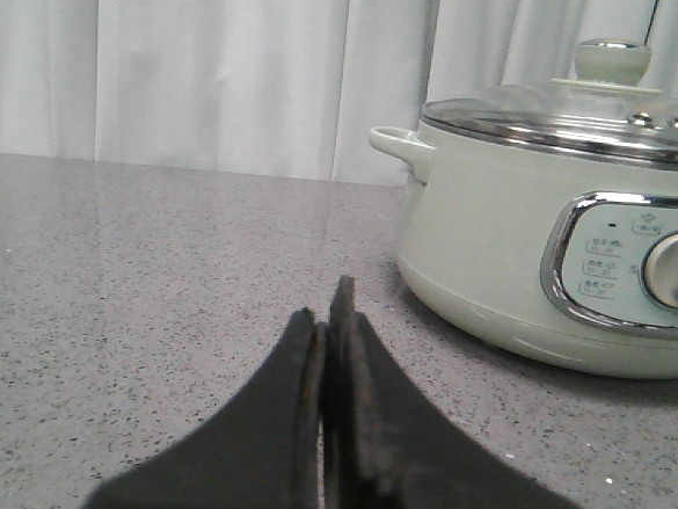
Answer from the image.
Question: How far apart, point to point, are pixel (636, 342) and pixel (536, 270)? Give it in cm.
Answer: It comes to 6.3 centimeters.

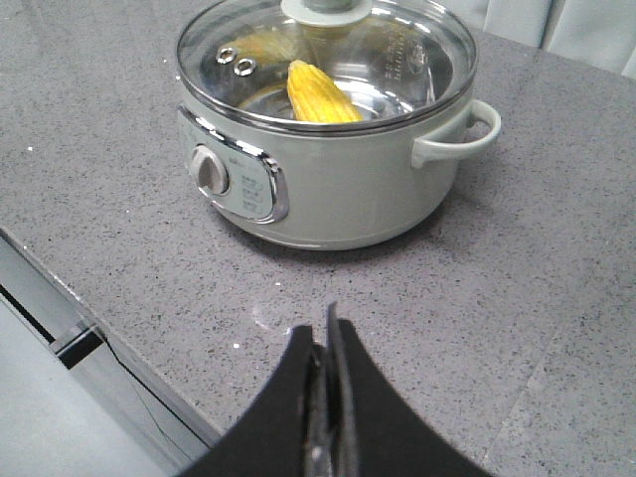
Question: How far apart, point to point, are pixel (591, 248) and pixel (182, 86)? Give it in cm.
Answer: It comes to 36.8 centimeters.

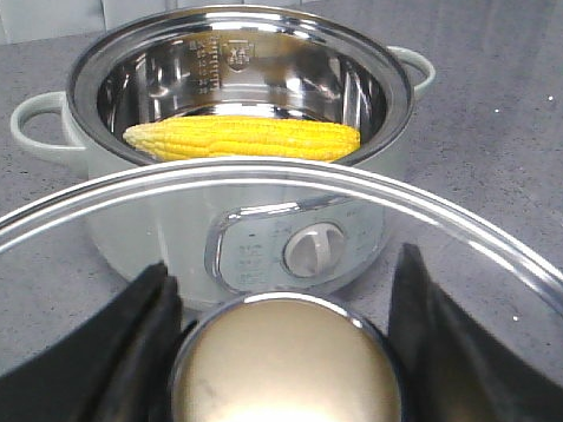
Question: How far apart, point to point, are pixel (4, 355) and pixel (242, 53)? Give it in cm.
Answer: It comes to 29.0 centimeters.

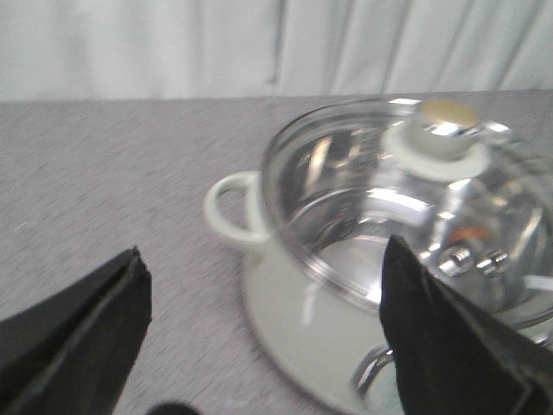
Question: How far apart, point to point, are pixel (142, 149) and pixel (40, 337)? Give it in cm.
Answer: It comes to 50.5 centimeters.

